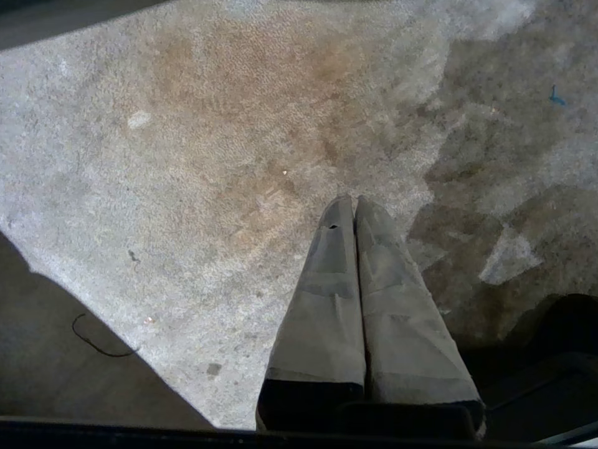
Between the surface at (232, 366) and the surface at (167, 154), the nearer to the camera turns out to be the surface at (167, 154).
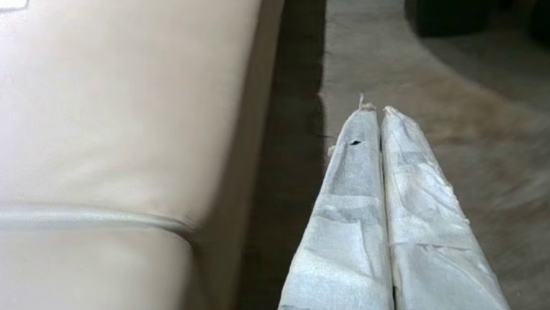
Between the surface at (147, 82) and the surface at (258, 264), the nearer to the camera turns out to be the surface at (147, 82).
